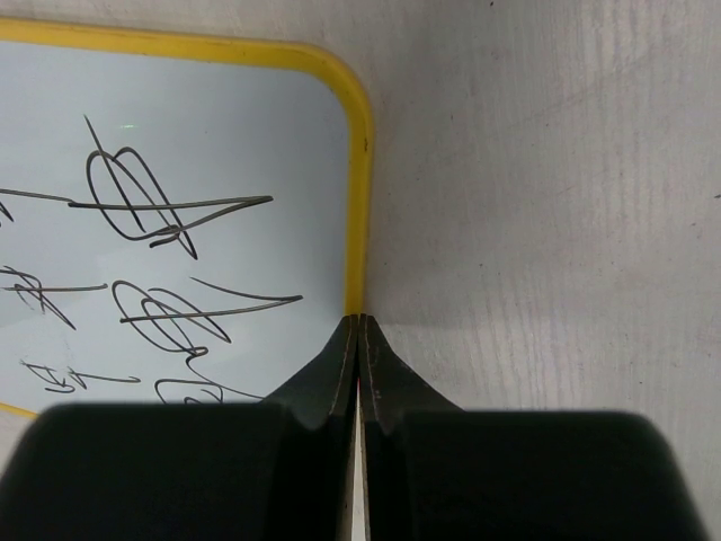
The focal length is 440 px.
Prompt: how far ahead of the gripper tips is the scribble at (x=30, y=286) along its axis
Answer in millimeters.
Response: 25 mm

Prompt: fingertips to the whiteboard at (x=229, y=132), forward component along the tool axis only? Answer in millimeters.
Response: 26 mm

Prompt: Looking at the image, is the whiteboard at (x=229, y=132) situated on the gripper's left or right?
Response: Left

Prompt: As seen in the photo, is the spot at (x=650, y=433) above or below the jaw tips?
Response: Below

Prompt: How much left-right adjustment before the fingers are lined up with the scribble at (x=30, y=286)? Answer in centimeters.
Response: Left by 13.0 cm

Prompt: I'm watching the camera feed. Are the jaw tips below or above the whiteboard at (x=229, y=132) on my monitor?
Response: Below

